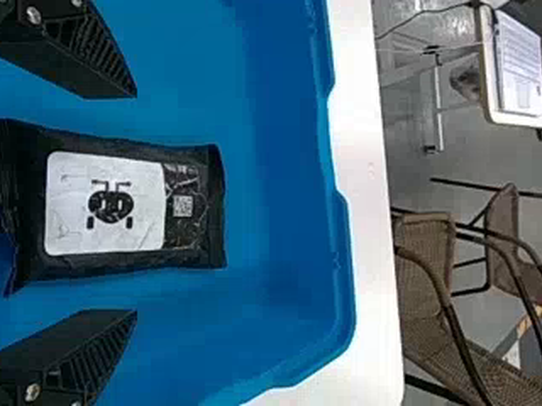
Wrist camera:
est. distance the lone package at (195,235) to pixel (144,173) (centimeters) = 5.5
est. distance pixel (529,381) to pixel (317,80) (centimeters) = 124.8
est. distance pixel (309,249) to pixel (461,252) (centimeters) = 239.7
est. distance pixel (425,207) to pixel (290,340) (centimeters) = 198.1
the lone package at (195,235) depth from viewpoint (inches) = 9.8
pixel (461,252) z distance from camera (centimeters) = 235.5
